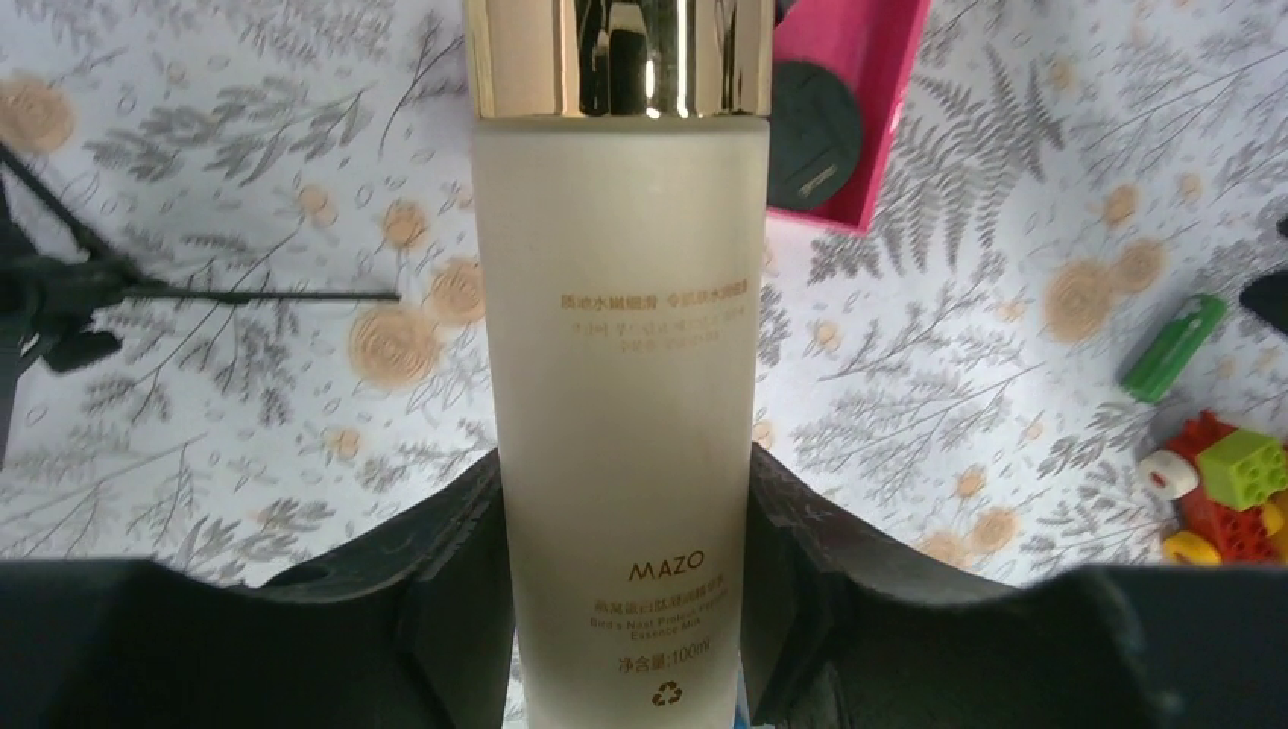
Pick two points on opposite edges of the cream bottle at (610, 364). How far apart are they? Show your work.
True span: about 4.0 cm
Edge pixels: (492, 364), (754, 364)
Span in pixels = 754 - 492 = 262 px
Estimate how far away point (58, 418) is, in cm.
28.1
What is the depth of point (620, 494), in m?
0.10
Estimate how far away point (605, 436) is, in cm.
9.3
